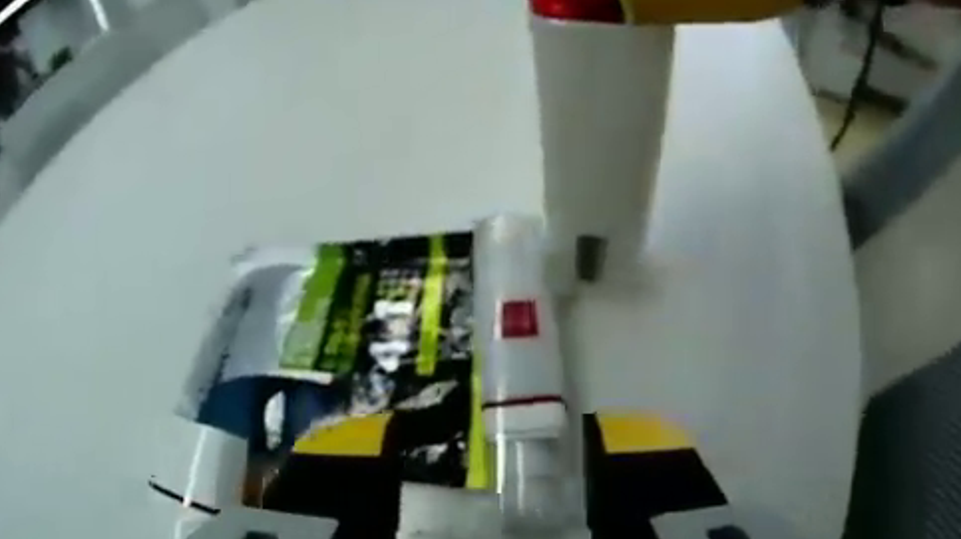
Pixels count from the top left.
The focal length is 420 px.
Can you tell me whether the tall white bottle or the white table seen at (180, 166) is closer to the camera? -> tall white bottle
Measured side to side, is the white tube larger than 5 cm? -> no
